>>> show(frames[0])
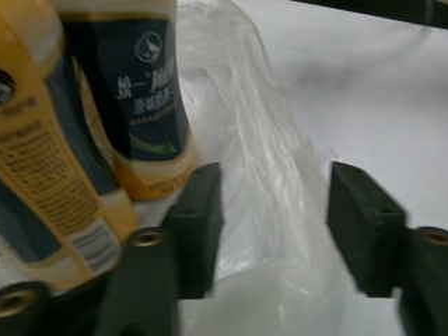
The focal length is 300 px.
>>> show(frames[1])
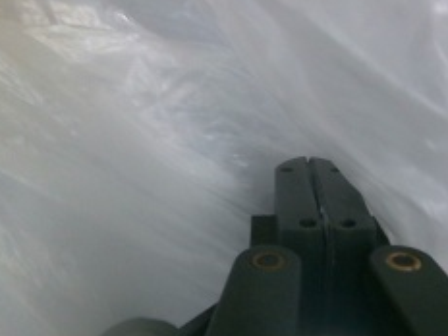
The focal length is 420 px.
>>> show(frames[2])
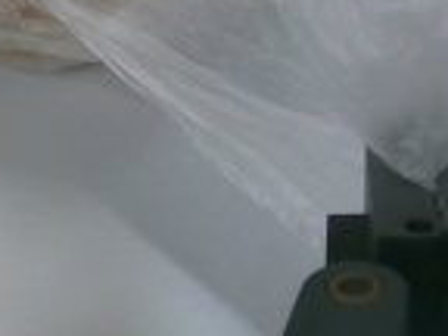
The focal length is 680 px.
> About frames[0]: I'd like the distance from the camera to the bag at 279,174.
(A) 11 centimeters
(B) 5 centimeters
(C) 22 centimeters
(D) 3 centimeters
C
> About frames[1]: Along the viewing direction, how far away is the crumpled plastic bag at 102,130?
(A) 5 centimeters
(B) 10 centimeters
B
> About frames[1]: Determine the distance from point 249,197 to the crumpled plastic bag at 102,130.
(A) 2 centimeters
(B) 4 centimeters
B
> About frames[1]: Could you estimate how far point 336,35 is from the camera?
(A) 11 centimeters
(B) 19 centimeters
A
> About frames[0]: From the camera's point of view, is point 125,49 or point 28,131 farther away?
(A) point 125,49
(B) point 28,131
A
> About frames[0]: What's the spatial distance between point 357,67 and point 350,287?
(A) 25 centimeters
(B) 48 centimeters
A
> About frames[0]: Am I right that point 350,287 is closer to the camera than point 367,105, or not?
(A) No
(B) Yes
B
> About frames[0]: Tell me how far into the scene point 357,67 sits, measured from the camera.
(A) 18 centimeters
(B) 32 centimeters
B
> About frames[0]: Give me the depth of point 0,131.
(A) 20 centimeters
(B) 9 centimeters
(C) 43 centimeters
B
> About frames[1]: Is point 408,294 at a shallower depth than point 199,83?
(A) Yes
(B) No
A
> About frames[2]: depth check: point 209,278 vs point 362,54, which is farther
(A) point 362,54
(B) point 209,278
B
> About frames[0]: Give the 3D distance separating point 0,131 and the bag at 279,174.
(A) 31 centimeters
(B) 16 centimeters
B
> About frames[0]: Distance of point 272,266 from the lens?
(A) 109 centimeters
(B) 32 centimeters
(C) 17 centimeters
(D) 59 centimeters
C
